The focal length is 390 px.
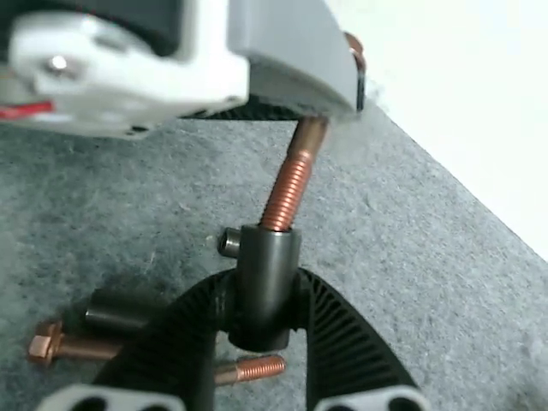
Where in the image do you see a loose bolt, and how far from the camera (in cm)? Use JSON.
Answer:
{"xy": [61, 346], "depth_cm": 15.5}

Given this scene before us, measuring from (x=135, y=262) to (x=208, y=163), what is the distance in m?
0.093

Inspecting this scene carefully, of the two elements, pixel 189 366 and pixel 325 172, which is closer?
pixel 189 366

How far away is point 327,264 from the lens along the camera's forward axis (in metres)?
0.259

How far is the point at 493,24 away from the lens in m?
0.368

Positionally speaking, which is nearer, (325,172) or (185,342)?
(185,342)

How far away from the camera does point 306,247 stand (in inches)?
10.24

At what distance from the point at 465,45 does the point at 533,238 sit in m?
0.210

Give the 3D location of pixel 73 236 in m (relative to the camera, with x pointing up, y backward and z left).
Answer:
(-0.016, -0.192, 0.105)

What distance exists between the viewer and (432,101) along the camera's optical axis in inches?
16.53

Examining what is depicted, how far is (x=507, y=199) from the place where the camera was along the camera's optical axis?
1.333 feet

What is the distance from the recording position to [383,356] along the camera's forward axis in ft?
0.269

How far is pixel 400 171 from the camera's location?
384 millimetres

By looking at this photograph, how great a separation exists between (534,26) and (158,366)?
421mm

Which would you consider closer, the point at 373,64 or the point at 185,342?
the point at 185,342

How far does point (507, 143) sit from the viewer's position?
391mm

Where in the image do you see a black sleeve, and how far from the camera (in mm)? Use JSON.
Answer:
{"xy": [268, 256], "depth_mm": 106}

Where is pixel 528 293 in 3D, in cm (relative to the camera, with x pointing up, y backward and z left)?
(-8.0, -35.2, -22.2)

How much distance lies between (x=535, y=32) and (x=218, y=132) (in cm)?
30.3
